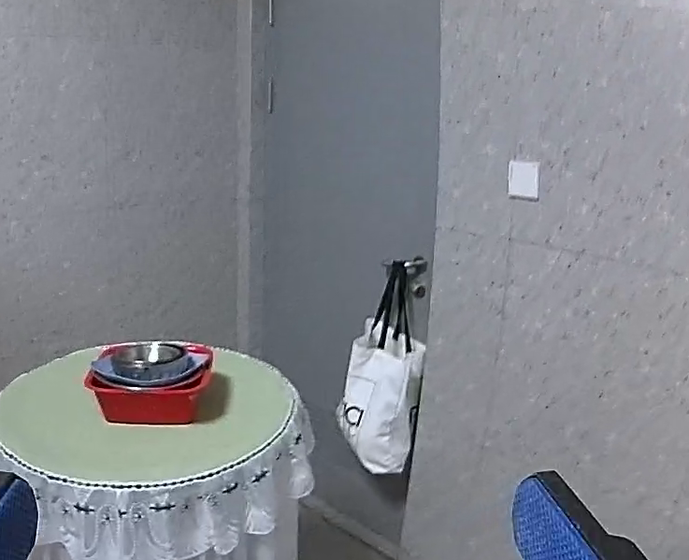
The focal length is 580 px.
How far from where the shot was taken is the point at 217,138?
210.4 cm

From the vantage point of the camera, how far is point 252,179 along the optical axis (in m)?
2.205

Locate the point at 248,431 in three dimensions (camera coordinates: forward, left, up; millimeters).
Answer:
(953, 163, -260)

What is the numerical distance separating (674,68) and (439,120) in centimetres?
69.7

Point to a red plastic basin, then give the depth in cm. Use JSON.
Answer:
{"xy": [149, 401], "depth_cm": 92.8}

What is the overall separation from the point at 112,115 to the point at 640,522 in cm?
200.7

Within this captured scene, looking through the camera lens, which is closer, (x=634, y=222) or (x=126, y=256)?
(x=634, y=222)

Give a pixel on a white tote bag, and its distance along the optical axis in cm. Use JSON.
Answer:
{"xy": [381, 409], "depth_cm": 169.0}

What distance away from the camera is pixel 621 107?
1183 mm

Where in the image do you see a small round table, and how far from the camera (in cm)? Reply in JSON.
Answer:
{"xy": [45, 419], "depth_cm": 92.0}

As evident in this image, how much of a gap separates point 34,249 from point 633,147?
1732 mm

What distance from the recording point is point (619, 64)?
3.820 feet

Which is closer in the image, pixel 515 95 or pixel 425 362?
pixel 515 95

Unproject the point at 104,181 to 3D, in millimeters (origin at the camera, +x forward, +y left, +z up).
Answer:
(1794, 799, 339)

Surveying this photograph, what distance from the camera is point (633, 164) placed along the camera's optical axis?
1.189 meters

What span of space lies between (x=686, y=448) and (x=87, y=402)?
4.380 ft

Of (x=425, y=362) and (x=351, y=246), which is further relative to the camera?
(x=351, y=246)

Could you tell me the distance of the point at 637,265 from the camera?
47.93 inches

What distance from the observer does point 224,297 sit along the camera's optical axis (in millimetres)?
2239

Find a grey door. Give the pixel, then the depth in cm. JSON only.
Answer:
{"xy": [343, 181], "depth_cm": 190.8}

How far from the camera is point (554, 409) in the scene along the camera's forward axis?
1413 millimetres
